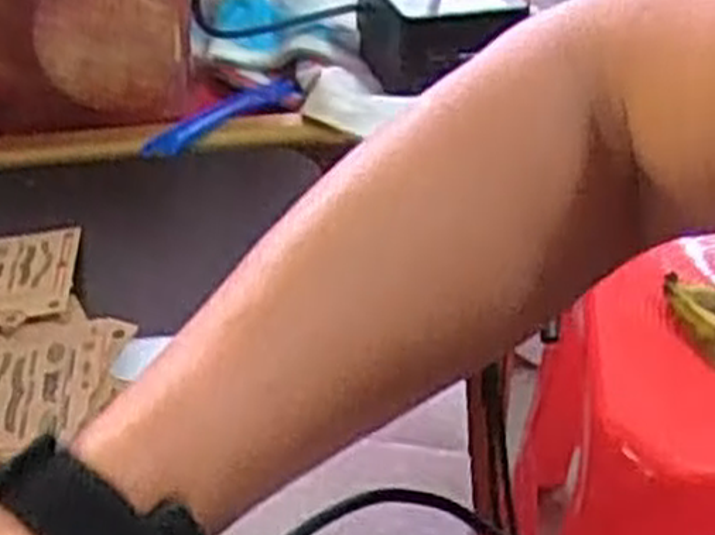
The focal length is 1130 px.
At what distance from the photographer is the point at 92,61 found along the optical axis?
2.029ft

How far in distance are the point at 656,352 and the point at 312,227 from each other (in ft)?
1.798

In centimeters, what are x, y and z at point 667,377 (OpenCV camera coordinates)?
(21.1, 7.5, 78.7)

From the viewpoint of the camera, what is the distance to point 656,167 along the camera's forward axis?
12.38 inches

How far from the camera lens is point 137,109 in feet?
2.048

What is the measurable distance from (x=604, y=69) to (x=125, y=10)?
0.346 metres

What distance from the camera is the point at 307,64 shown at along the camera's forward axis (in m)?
0.662

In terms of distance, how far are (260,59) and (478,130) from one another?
38.7 centimetres

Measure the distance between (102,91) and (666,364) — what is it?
0.426m

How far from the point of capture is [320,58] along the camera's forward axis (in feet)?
2.179

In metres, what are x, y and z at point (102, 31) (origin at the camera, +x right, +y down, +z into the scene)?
(-0.138, -0.127, 0.601)

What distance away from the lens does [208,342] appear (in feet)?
0.939

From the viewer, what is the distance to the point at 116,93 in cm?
63.2

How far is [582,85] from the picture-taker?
1.022 ft

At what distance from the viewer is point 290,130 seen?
0.616 metres

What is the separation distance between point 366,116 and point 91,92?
15.9 centimetres

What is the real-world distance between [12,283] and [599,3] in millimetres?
282

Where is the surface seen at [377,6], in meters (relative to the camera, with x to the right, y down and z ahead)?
(0.011, -0.151, 0.650)
